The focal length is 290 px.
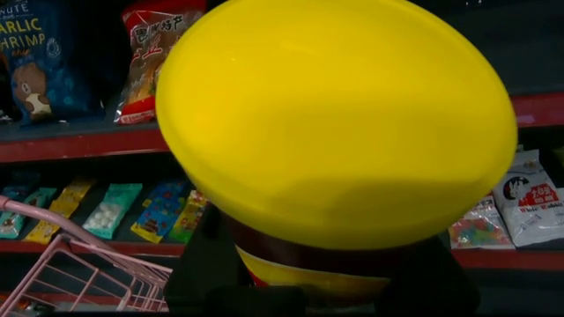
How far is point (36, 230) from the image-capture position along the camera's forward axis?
93.6 cm

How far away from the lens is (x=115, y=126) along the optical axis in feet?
1.733

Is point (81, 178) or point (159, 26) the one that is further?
point (81, 178)

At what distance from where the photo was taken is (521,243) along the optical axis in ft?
2.044

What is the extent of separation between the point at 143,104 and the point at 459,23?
0.594m

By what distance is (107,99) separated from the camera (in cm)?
63.0

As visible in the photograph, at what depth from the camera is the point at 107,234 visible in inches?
34.68

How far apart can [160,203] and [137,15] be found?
0.549 meters

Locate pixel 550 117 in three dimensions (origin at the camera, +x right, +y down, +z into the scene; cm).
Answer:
(32.7, -6.0, 35.6)

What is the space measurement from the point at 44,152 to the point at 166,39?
13.26 inches

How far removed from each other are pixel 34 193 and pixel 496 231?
150.7cm

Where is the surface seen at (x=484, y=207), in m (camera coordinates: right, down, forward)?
(0.452, 0.096, 0.653)

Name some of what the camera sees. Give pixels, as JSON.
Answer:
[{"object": "pink wire cart", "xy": [78, 264]}]

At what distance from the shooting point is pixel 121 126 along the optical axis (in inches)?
20.64

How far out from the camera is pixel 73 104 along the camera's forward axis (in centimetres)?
57.8

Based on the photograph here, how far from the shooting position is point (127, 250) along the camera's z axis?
846 mm

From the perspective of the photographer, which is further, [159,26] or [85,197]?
[85,197]
